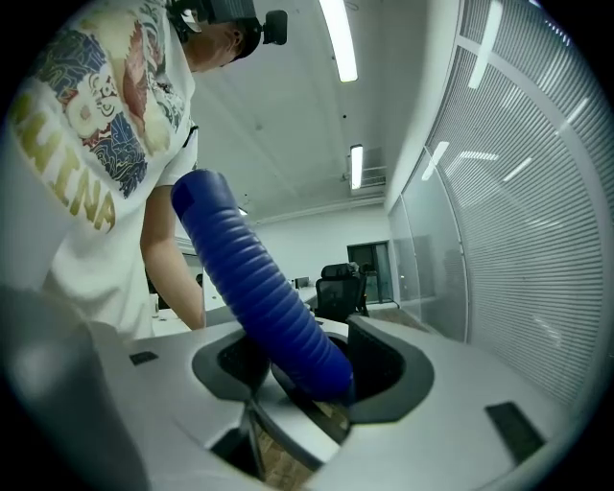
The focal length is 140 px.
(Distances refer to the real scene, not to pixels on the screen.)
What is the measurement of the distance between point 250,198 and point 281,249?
1.924 meters

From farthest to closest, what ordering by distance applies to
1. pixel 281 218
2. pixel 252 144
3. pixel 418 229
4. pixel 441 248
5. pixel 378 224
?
1. pixel 281 218
2. pixel 378 224
3. pixel 252 144
4. pixel 418 229
5. pixel 441 248

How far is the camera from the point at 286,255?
181.31 inches

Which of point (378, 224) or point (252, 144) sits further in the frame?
point (378, 224)

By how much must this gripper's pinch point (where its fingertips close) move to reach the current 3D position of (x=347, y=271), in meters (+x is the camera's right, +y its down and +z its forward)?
(0.438, 0.243, 1.451)

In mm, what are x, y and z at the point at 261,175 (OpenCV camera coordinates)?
(-1218, -1779, 3386)

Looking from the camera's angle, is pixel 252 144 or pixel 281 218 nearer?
pixel 252 144

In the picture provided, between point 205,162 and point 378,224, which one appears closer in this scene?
point 205,162

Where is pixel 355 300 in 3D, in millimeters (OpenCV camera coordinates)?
(480, 574, 1400)

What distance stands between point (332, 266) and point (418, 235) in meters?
1.608

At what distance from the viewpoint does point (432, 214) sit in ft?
5.057

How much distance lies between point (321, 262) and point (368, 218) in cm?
190.4

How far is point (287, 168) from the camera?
10.789 feet

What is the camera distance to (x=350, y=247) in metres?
4.256

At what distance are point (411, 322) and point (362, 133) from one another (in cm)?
387.4

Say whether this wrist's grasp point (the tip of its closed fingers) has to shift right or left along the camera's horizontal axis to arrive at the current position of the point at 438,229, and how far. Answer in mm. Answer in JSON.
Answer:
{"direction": "right", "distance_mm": 1624}

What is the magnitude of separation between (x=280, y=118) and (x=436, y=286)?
3.651m

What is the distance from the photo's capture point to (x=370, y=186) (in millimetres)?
3520

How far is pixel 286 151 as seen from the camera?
281.6cm

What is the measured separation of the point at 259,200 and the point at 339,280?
12.880 feet

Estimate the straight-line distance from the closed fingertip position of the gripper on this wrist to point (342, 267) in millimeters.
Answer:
1579

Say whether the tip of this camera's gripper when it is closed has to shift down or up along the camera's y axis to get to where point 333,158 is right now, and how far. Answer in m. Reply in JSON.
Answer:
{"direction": "up", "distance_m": 2.090}

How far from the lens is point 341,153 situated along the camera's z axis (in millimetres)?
2930

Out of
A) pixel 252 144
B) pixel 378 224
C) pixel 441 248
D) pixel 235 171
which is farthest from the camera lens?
pixel 378 224

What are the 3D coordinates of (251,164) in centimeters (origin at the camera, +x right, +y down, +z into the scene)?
(-133.2, -188.8, 297.6)

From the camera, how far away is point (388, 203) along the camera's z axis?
3.375 m

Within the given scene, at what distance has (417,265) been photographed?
7.108ft
